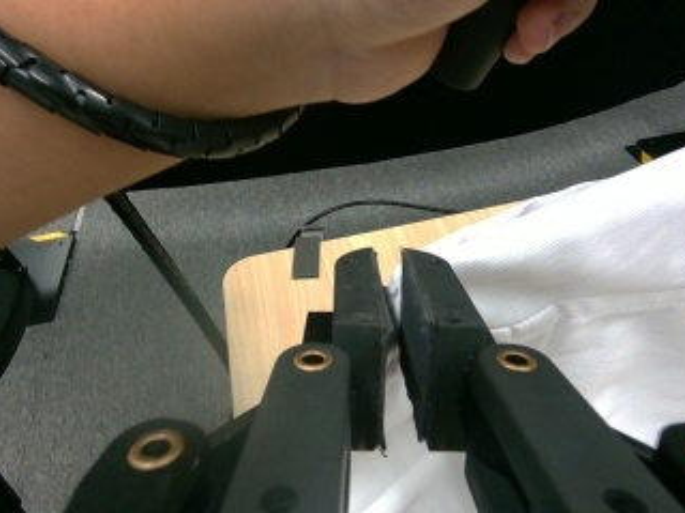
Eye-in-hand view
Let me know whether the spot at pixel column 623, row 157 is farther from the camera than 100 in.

No

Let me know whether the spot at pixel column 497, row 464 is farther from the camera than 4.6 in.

No

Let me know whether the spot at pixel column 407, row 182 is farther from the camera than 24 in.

Yes

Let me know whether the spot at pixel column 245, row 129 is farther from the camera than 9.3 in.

No

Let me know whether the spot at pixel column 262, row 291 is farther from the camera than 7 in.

Yes

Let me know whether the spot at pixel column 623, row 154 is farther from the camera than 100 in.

No

